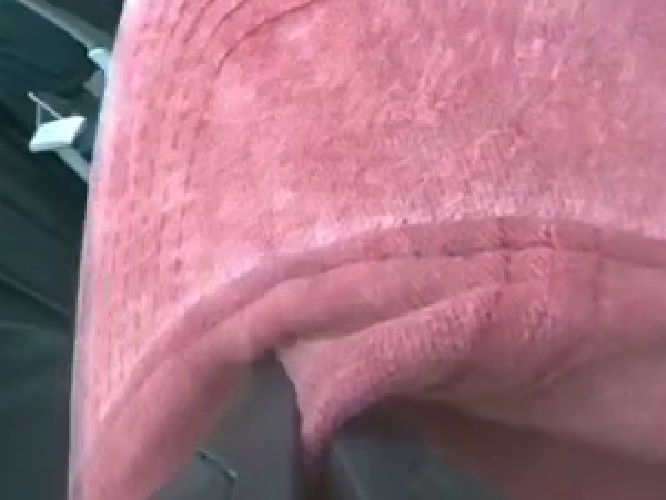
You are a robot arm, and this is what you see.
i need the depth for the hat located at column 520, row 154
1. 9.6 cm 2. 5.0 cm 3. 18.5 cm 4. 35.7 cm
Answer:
1
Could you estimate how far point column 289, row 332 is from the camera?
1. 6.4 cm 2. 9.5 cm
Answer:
2
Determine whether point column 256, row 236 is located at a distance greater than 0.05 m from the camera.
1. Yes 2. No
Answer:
1
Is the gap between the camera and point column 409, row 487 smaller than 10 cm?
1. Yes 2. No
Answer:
1
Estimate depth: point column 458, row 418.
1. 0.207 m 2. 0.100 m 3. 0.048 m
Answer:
2
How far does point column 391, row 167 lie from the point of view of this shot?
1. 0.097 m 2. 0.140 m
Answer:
1
